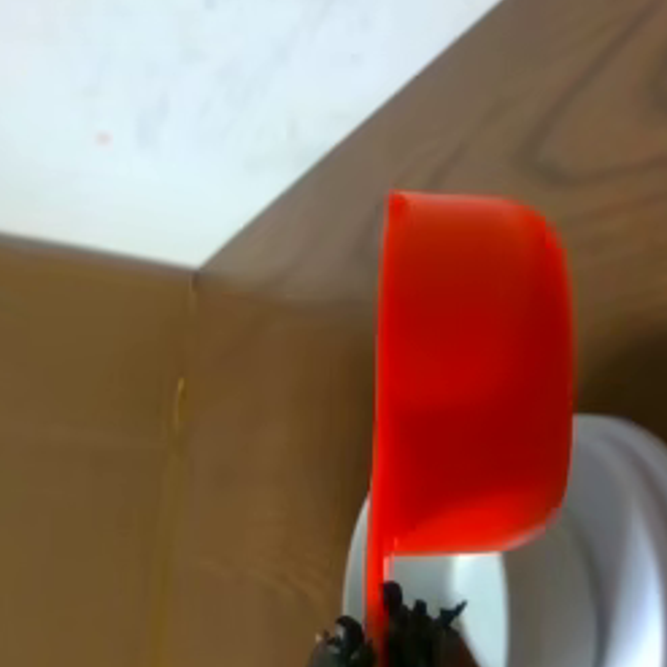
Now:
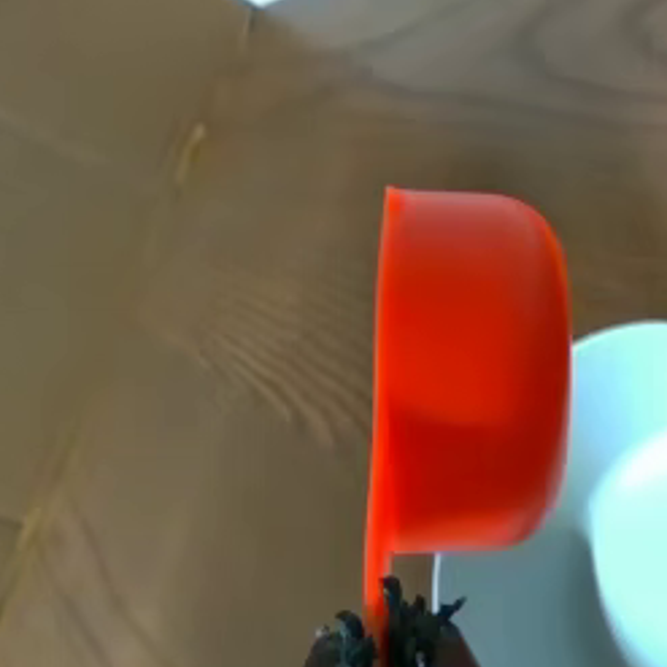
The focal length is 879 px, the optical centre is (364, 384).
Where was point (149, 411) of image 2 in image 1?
[202, 633]
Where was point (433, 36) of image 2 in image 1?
[311, 261]
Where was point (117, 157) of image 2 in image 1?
[119, 429]
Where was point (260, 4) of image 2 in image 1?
[198, 266]
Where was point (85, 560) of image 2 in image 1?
out of view
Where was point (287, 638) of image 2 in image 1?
out of view
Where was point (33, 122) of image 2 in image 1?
[44, 425]
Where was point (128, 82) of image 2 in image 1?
[110, 366]
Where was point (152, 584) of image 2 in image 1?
out of view
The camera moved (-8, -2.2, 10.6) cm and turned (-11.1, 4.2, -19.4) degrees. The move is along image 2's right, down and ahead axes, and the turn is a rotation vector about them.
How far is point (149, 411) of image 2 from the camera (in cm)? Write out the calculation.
Same point in image 1: (202, 633)
Lens distortion: small
With the camera's turn undone = (202, 633) rotated by (11.1, -4.2, 19.4) degrees = (96, 385)
Disparity in x = 96 - 149 = -53 px
Pixels from centre = 96 - 364 = -268 px
Depth = (focal length × move right - pixels from centre × move ahead) / disparity = (879 × (-8) - (-268) × 10.6) / (-53) = (-7032 - (-2840.8)) / (-53) = -4191.2 / (-53) = 79.1 cm
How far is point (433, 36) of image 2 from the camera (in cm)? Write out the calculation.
Same point in image 1: (311, 261)
Lens distortion: small
With the camera's turn undone = (311, 261) rotated by (11.1, -4.2, 19.4) degrees = (319, 60)
Disparity in x = 319 - 433 = -114 px
Pixels from centre = 319 - 364 = -45 px
Depth = (focal length × move right - pixels from centre × move ahead) / disparity = (879 × (-8) - (-45) × 10.6) / (-114) = (-7032 - (-477)) / (-114) = -6555 / (-114) = 57.5 cm
